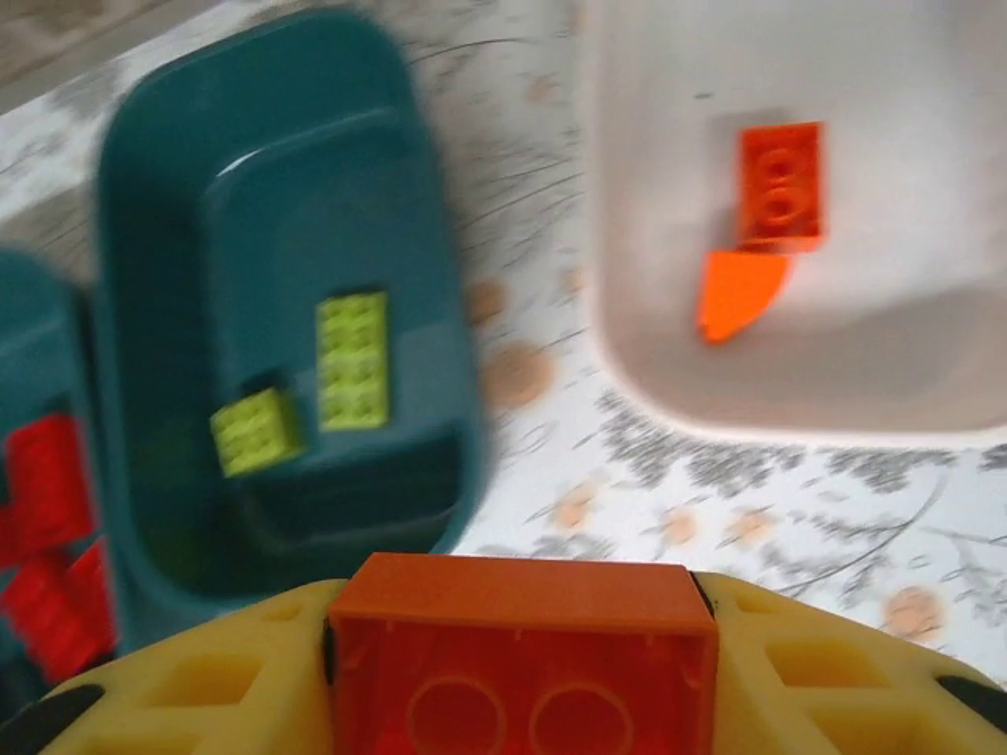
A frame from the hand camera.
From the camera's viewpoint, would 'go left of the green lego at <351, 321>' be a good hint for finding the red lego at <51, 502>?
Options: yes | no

yes

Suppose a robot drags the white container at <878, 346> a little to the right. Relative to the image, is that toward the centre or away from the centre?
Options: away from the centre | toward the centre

away from the centre

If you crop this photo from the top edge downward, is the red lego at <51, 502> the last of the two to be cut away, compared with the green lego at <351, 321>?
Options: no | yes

yes

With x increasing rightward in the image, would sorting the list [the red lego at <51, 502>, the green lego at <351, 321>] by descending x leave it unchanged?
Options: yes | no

no

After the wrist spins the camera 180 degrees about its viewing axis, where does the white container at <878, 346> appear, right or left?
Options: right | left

left

